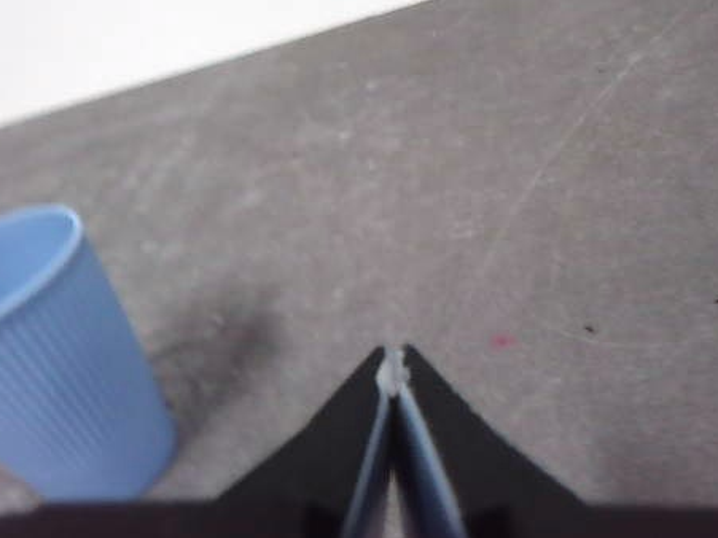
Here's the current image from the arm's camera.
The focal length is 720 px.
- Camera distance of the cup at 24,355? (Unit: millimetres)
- 253 mm
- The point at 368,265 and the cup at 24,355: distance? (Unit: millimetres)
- 178 mm
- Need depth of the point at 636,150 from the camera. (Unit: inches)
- 15.0 in
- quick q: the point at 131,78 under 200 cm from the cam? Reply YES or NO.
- YES
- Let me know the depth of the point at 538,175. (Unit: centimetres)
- 39.3 cm
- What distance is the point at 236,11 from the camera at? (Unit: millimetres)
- 734 mm
